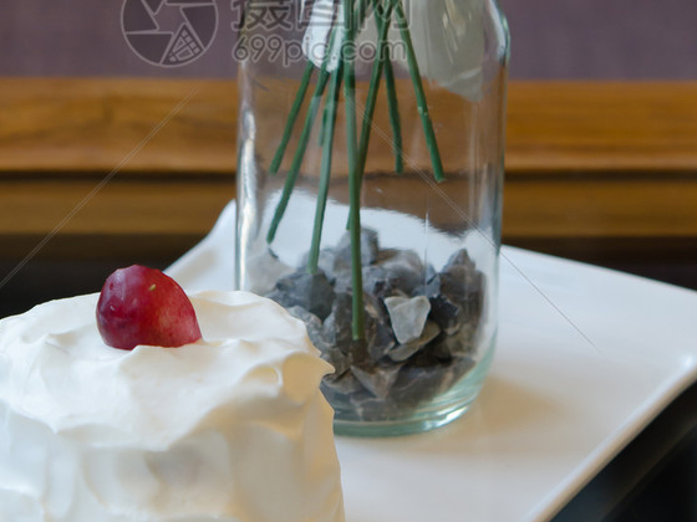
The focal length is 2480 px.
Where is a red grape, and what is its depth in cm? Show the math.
Position in the image: (145, 310)
Edges: (98, 301), (197, 322)
Span in the image = √((197 - 98)² + (322 - 301)²) = 101 px
Real span ≈ 2.2 cm
Depth = focal length × real span / span in the image = 2480 × 2.2 / 101 = 54.0 cm
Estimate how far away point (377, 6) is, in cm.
60.4
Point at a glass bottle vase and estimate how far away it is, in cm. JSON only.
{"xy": [377, 119], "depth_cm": 61.2}
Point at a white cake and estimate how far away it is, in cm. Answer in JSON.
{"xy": [158, 469], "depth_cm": 52.4}
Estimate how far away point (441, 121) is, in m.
0.616
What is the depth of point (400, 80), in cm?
61.1
